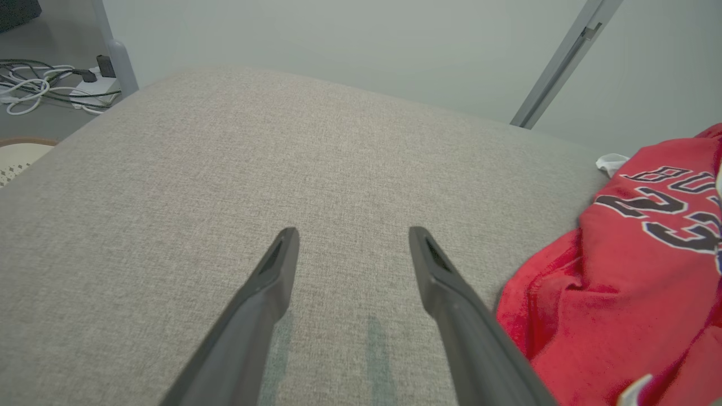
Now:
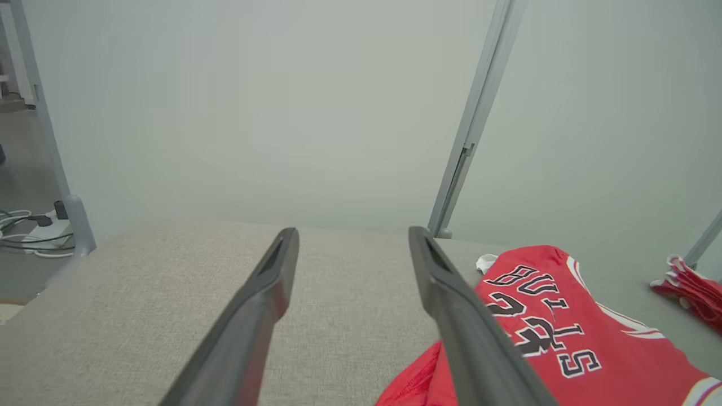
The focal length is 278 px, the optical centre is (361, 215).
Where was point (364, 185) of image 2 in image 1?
[446, 60]
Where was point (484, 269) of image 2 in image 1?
[610, 169]
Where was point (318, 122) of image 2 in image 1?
out of view
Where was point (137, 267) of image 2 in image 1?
[203, 98]
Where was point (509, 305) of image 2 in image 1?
[664, 201]
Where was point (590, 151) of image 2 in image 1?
out of view
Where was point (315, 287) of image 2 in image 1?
[415, 148]
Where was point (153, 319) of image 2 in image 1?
[233, 150]
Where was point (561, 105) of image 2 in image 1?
out of view
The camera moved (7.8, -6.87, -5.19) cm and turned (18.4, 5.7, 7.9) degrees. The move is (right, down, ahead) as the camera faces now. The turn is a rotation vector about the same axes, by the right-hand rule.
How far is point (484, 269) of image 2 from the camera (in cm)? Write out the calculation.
Same point in image 1: (610, 169)
Lens distortion: too large to triangulate
Depth ≈ 42.1 cm
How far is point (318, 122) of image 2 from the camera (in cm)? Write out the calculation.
Same point in image 1: out of view, so can't triangulate
Depth ≈ 65.6 cm
